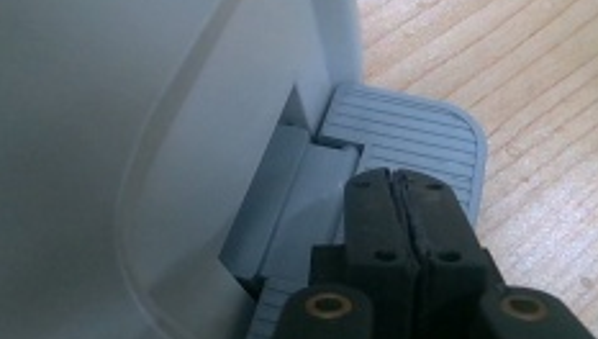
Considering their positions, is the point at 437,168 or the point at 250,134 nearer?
the point at 250,134

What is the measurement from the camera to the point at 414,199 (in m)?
0.090

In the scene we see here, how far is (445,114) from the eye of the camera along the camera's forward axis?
0.428 feet

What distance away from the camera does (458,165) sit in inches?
4.85

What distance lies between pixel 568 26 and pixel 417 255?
0.103 meters

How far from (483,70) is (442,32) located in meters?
0.018

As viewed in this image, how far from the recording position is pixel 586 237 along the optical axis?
4.52 inches

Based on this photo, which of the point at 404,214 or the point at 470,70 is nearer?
the point at 404,214

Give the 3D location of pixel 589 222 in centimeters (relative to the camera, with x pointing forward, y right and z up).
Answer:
(11.7, 6.3, -1.1)

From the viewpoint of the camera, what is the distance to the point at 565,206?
120 millimetres

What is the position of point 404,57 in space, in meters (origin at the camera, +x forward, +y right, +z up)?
(0.152, 0.029, 0.030)

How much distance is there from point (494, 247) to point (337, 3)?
0.201 feet

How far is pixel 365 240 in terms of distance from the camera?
0.260 ft

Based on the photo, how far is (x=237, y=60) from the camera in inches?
3.38

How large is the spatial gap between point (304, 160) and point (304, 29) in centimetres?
2.9

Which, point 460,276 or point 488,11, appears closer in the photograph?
point 460,276

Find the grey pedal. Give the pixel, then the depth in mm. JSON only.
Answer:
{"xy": [409, 137], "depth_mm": 123}

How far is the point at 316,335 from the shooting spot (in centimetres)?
6.3
